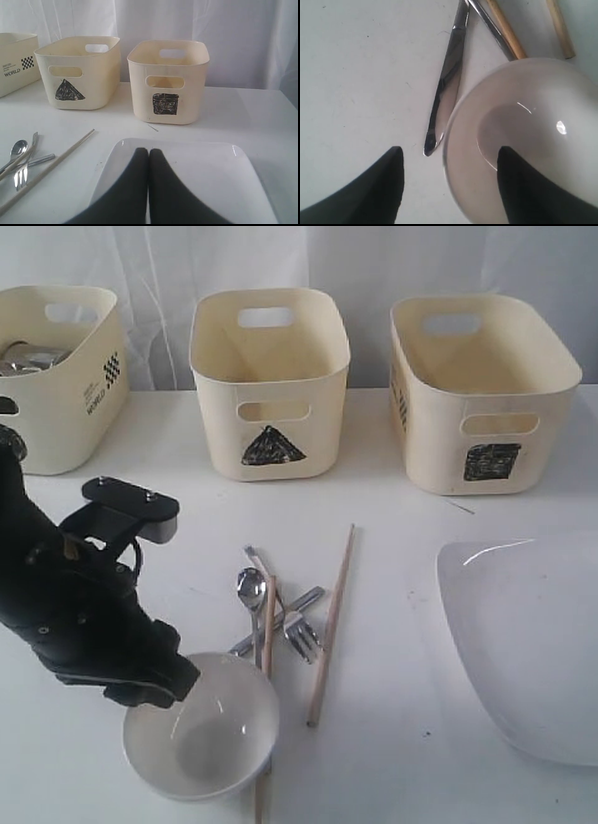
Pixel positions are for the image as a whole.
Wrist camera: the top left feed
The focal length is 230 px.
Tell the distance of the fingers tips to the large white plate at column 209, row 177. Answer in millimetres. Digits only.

290

